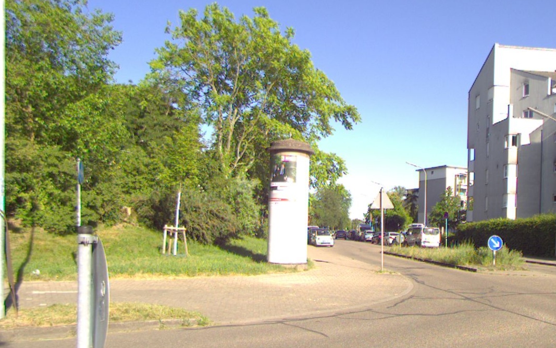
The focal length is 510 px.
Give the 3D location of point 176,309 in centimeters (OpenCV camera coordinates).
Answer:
(-172, 222, 871)

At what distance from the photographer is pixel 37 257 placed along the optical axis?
1505 cm

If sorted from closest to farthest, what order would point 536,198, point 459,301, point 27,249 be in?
point 459,301 < point 27,249 < point 536,198

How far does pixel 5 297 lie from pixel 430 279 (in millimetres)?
11238

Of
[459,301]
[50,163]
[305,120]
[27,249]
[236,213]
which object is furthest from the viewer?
[305,120]

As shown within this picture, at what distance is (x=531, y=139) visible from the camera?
47.8 meters

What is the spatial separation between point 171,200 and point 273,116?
8.79 meters

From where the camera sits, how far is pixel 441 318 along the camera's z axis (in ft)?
28.8

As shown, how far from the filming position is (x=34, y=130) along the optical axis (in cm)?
2166

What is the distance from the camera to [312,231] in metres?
46.0

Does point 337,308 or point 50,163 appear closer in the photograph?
point 337,308

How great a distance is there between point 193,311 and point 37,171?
13519 mm

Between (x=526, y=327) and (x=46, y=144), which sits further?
(x=46, y=144)

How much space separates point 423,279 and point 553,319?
6.85m

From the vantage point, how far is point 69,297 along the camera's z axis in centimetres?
987

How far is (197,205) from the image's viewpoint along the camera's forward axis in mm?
22263

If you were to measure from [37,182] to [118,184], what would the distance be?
309 centimetres

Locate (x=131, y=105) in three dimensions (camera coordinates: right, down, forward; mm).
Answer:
(-12991, -5790, 47925)

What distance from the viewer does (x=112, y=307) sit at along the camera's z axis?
8453 mm

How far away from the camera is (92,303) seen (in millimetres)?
8741

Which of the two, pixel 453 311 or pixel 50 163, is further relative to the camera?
pixel 50 163

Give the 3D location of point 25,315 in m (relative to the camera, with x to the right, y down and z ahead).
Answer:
(-3.76, 2.05, 7.83)

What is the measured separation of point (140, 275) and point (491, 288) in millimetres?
9304
